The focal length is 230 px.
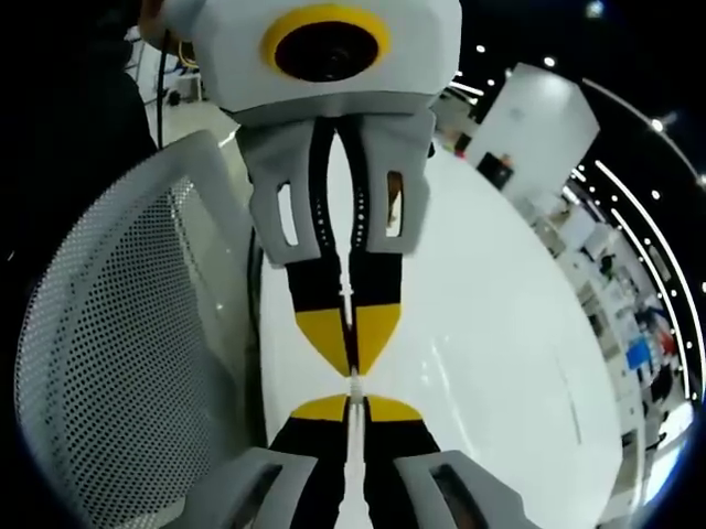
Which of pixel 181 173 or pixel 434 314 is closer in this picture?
pixel 181 173

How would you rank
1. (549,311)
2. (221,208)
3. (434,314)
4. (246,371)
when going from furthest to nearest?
(549,311)
(434,314)
(221,208)
(246,371)

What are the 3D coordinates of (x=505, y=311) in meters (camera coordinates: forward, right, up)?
(0.383, 0.294, -0.060)

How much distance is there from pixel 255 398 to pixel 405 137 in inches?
9.12

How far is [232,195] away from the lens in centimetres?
23.2

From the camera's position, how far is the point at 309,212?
3.73 inches

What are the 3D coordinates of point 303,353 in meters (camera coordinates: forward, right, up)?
(0.217, -0.049, -0.071)

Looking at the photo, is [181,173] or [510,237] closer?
[181,173]

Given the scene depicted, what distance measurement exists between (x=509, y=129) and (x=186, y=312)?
2.724 m

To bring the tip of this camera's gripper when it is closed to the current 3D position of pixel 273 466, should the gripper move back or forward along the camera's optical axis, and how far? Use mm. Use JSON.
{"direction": "back", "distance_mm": 83}

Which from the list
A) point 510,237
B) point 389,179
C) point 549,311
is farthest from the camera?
point 510,237

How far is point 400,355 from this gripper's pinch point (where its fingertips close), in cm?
13.4

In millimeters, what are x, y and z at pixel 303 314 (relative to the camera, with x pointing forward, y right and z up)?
(109, -24, -16)

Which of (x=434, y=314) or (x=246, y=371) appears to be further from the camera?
(x=434, y=314)

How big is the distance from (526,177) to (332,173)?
2295 mm

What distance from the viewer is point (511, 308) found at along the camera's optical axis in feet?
1.302

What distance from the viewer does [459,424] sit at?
21.5 cm

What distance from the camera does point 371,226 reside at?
0.095 meters

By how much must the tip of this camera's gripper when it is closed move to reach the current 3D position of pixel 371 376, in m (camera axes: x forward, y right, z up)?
(0.097, 0.006, -0.043)

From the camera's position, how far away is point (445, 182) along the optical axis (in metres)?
0.720

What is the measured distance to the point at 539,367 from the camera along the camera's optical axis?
32.4 centimetres

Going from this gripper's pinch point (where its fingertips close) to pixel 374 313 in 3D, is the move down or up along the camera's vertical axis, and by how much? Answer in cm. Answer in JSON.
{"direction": "up", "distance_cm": 4.0}

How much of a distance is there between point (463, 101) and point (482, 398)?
4.394 meters

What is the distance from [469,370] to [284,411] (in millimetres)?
235

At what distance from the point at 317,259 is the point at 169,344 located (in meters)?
0.150

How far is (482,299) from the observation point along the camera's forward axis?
0.375 metres

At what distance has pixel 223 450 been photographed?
140 mm
